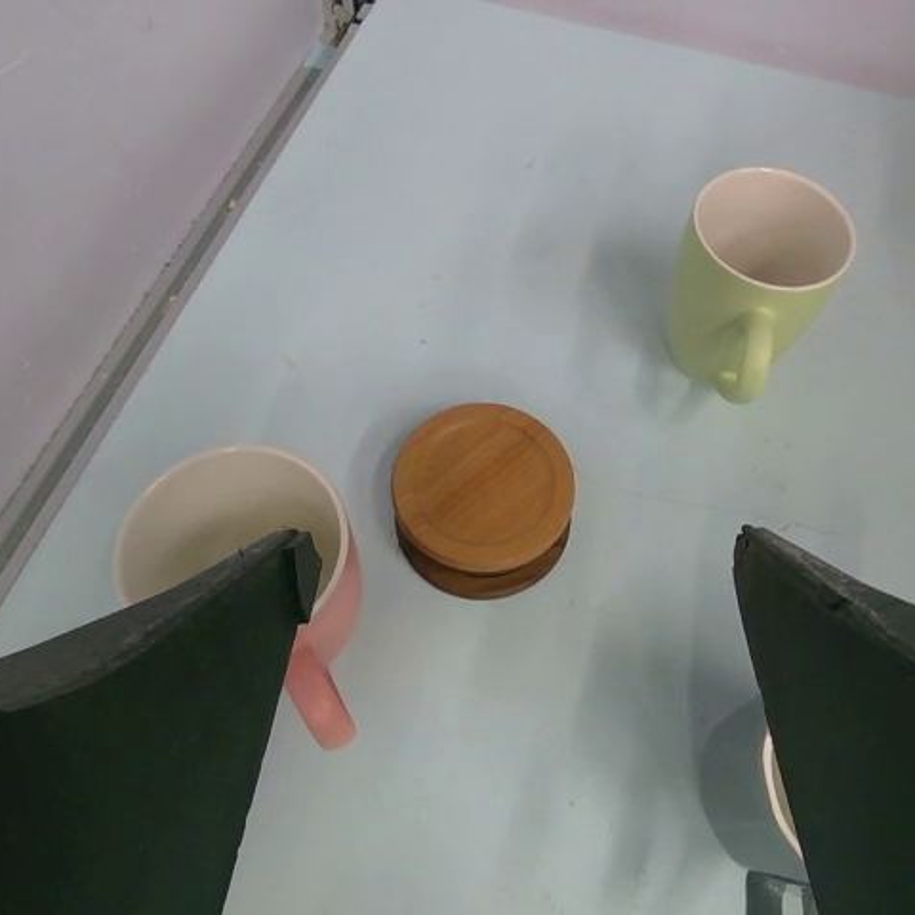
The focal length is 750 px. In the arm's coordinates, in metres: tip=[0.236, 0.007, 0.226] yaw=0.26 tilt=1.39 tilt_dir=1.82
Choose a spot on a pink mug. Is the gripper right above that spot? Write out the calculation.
Pink mug: at (225, 496)
Spot straight below the gripper: (497, 736)
Gap right in the picture ~ -0.113 m
Gap up in the picture ~ 0.078 m
Picture right, in the arm's axes = (cos(yaw), sin(yaw)) = (cos(0.26), sin(0.26)) = (0.966, 0.257)
Picture up, in the arm's axes = (-sin(yaw), cos(yaw)) = (-0.257, 0.966)
Move = gap right * picture right + gap up * picture up = -0.113 * (0.966, 0.257) + 0.078 * (-0.257, 0.966) = (-0.129, 0.046) m
Target = tip + move = (0.236, 0.007) + (-0.129, 0.046) = (0.107, 0.053) m
Length of the move = sqrt((-0.129)**2 + 0.046**2) = 0.137 m
Lined up (within 0.02 m)? 0.137 >= 0.02, so no
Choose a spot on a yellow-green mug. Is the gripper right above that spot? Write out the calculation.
Yellow-green mug: at (769, 243)
Spot straight below the gripper: (497, 736)
Gap right in the picture ~ 0.143 m
Gap up in the picture ~ 0.246 m
Picture right, in the arm's axes = (cos(yaw), sin(yaw)) = (cos(0.26), sin(0.26)) = (0.966, 0.257)
Picture up, in the arm's axes = (-sin(yaw), cos(yaw)) = (-0.257, 0.966)
Move = gap right * picture right + gap up * picture up = 0.143 * (0.966, 0.257) + 0.246 * (-0.257, 0.966) = (0.075, 0.274) m
Target = tip + move = (0.236, 0.007) + (0.075, 0.274) = (0.311, 0.281) m
Length of the move = sqrt(0.075**2 + 0.274**2) = 0.284 m
Lined up (within 0.02 m)? 0.284 >= 0.02, so no
